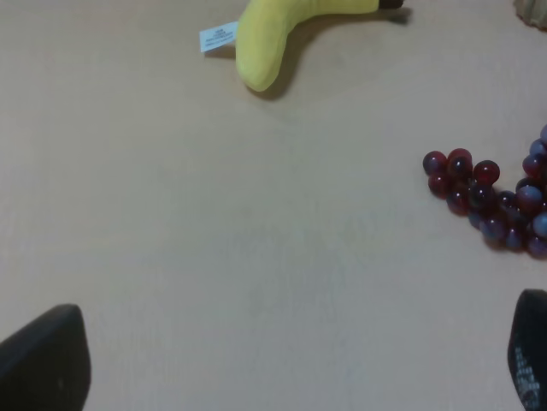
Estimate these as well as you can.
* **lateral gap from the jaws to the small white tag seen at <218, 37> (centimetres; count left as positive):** 5.6
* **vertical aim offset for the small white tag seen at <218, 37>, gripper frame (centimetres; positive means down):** -3.3
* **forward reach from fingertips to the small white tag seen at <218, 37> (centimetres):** 40.0
